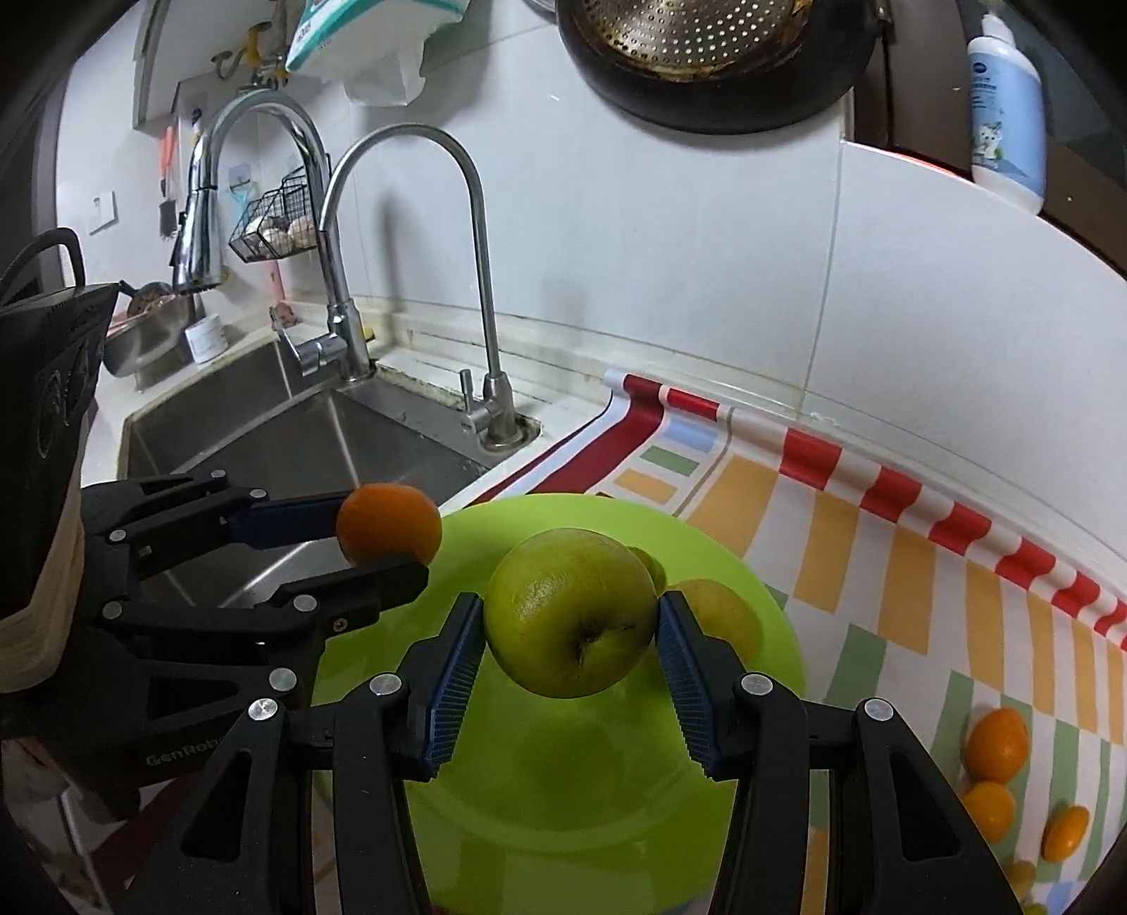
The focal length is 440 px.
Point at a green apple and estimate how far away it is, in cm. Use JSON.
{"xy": [569, 598], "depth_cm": 10.2}
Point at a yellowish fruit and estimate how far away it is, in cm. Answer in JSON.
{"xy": [722, 614], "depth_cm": 15.6}
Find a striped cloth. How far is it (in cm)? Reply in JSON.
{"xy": [913, 598], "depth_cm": 20.2}
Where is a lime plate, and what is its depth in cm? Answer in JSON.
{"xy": [561, 805], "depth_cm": 13.4}
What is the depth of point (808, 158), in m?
0.184
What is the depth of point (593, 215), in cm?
30.4
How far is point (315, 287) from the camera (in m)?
0.682
